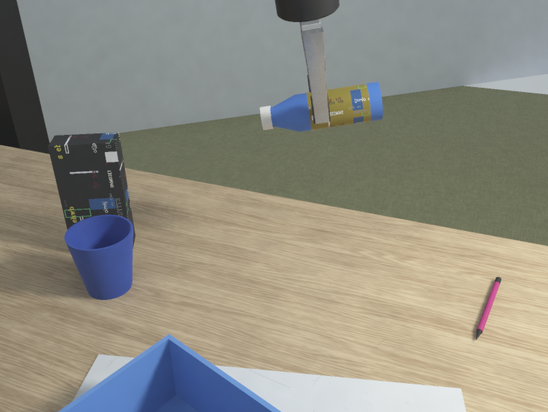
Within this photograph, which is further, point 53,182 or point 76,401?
point 53,182

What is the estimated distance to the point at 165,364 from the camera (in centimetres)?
55.2

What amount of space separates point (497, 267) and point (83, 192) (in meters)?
0.62

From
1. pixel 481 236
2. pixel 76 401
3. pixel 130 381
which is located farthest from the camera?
pixel 481 236

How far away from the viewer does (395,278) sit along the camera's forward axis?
76.7 cm

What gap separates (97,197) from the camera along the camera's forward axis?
30.79 inches

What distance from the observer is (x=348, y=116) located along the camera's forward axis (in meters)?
0.67

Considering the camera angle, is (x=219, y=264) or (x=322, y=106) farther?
(x=219, y=264)

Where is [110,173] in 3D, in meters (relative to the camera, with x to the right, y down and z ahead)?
(-0.237, -0.047, 0.765)

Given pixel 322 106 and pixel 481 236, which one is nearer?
pixel 322 106

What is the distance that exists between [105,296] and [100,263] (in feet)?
0.20

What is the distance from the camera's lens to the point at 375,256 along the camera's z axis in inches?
32.10

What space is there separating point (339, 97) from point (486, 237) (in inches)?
14.96

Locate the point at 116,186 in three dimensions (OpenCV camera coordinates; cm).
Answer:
(-23.1, -2.9, 77.7)

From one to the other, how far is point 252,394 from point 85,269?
1.070 ft

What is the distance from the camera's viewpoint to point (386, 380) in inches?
23.81

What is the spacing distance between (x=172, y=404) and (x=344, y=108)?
399 millimetres

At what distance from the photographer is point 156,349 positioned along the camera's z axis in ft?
1.75

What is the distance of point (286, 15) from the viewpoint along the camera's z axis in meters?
0.58

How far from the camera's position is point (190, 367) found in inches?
21.00

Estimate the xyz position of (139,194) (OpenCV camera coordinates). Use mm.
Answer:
(-251, -21, 992)

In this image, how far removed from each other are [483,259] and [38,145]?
1.15 meters

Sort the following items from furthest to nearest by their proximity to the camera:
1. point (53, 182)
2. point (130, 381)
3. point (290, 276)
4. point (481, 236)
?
point (53, 182) → point (481, 236) → point (290, 276) → point (130, 381)
